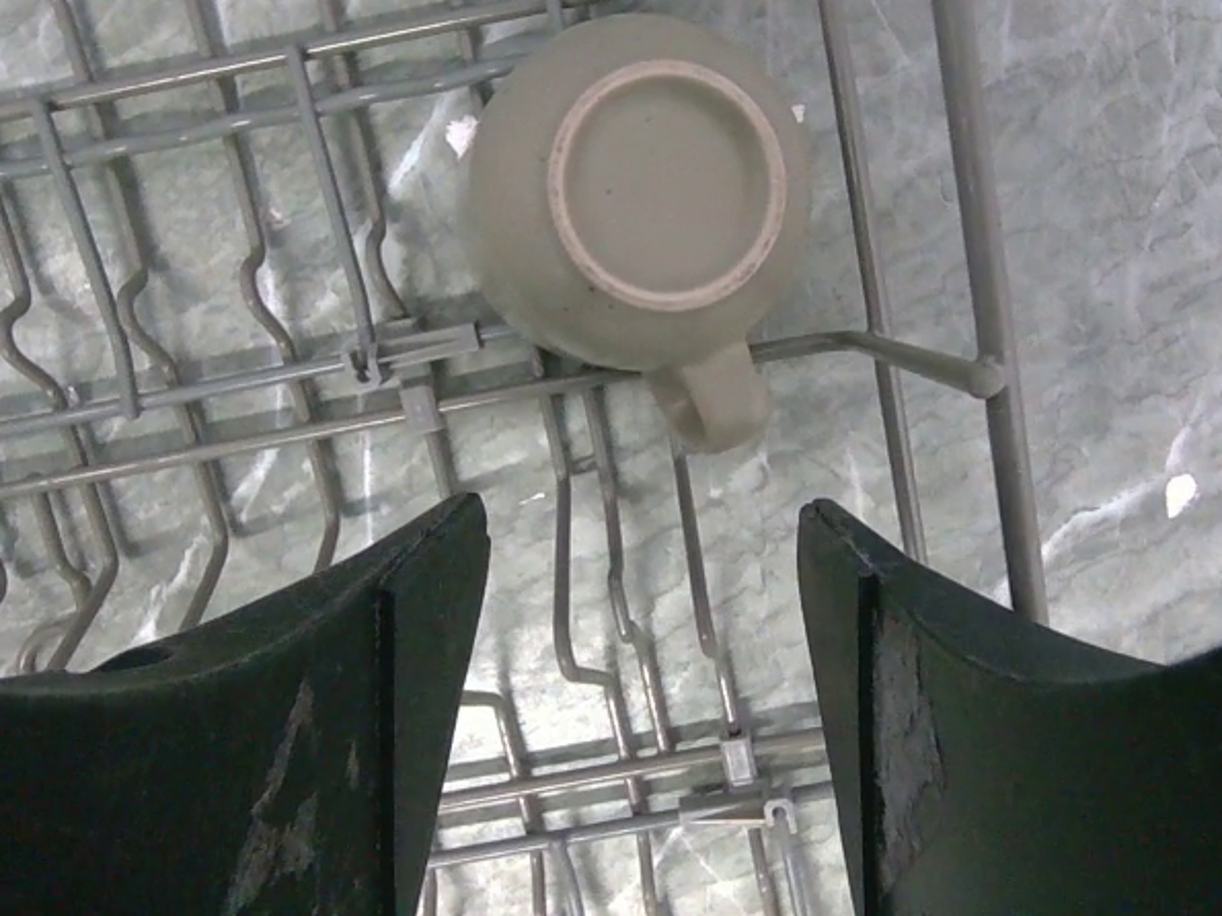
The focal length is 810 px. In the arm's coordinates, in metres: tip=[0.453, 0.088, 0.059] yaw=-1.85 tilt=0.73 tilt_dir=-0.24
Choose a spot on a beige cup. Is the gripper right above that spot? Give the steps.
Beige cup: pixel (641, 181)
Going straight down, the gripper lands at: (666, 455)
Offset right in the image ≈ -0.002 m
Offset up in the image ≈ 0.057 m
Image right, in the arm's axes = (cos(yaw), sin(yaw)) = (cos(-1.85), sin(-1.85)) = (-0.276, -0.961)
Image up, in the arm's axes = (-sin(yaw), cos(yaw)) = (0.961, -0.276)
Move = offset right × image right + offset up × image up = -0.002 × (-0.276, -0.961) + 0.057 × (0.961, -0.276) = (0.055, -0.014) m
Target = tip + move = (0.453, 0.088) + (0.055, -0.014) = (0.508, 0.074) m
Distance to move = √(0.055² + (-0.014)²) = 0.057 m
Lined up (within 0.02 m)? 0.057 ≥ 0.02, so no
